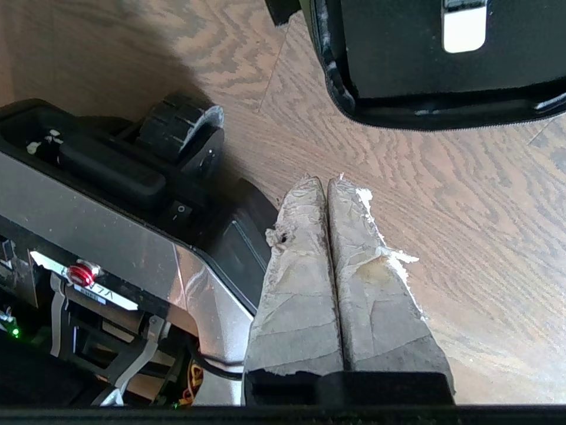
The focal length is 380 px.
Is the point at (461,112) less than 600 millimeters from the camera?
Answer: Yes.
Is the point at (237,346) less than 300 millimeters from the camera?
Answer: No.
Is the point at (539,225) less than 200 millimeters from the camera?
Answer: No.
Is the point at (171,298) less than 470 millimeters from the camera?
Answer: Yes.
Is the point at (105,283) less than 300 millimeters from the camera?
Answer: No.
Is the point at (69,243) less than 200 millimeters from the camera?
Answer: No.
